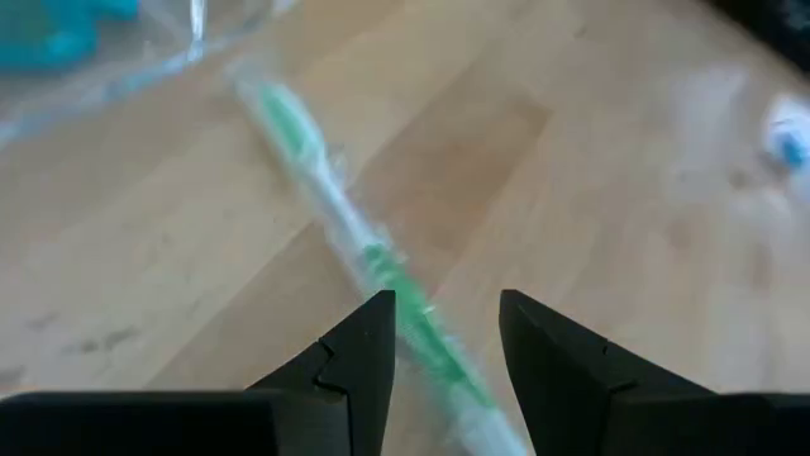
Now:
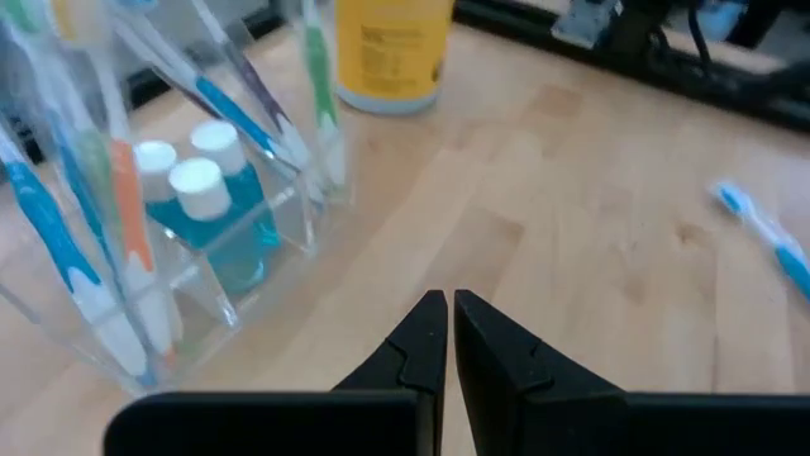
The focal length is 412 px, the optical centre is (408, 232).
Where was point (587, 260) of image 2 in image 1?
[618, 189]
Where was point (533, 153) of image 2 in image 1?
[562, 34]
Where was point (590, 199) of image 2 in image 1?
[626, 112]
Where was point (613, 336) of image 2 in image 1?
[642, 300]
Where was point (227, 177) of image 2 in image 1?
out of view
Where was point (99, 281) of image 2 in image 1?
out of view
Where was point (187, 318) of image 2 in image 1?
out of view
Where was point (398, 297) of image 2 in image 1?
[336, 174]
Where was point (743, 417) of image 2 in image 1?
on the gripper
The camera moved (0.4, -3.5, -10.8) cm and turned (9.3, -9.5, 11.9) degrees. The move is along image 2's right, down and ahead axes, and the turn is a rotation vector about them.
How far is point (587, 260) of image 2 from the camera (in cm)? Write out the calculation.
Same point in image 1: (618, 189)
Lens distortion: small
With the camera's turn undone = (618, 189) rotated by (-9.3, 9.5, -11.9) degrees = (701, 201)
Parallax in x = 701 - 587 = 114 px
Pixels from centre = 701 - 408 = 293 px
Depth = (focal length × move right - pixels from centre × move ahead) / parallax = (412 × 0.4 - 293 × (-10.8)) / 114 = (164.8 - (-3164.4)) / 114 = 3329.2 / 114 = 29.2 cm
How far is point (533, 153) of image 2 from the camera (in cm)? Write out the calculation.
Same point in image 1: (562, 34)
Lens distortion: small
With the camera's turn undone = (562, 34) rotated by (-9.3, 9.5, -11.9) degrees = (592, 67)
Parallax in y = 67 - 153 = -86 px
Pixels from centre = 67 - 232 = -165 px
Depth = (focal length × move down - pixels from centre × move ahead) / parallax = (412 × (-3.5) - (-165) × (-10.8)) / (-86) = (-1442 - 1782) / (-86) = -3224 / (-86) = 37.5 cm
